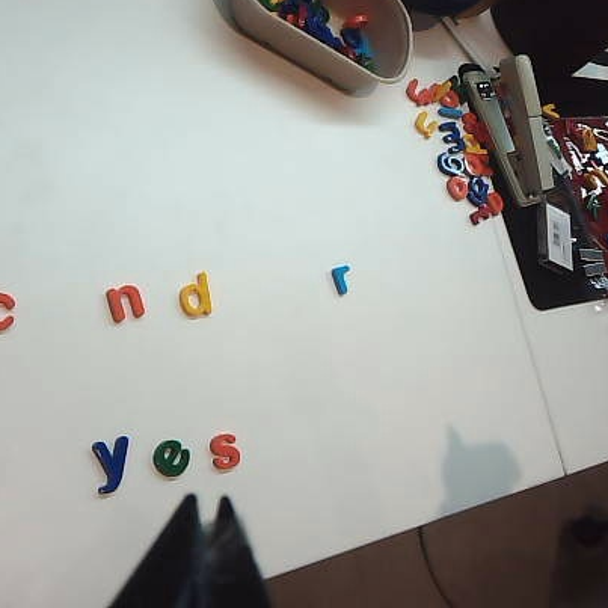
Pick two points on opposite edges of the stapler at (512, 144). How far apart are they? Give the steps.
Real size: about 14.1 cm
Endpoints: (497, 79), (527, 203)
Apparent size = sqrt((527 - 497)^2 + (203 - 79)^2) = 128 px
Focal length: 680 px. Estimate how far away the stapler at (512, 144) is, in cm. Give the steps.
Depth = focal length * real size / apparent size = 680 * 14.1 / 128 = 74.9 cm
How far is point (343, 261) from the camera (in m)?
0.598
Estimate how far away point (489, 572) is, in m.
1.516
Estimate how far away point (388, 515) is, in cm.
53.9
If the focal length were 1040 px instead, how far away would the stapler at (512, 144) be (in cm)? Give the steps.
Depth = focal length * real size / apparent size = 1040 * 14.1 / 128 = 114.6 cm
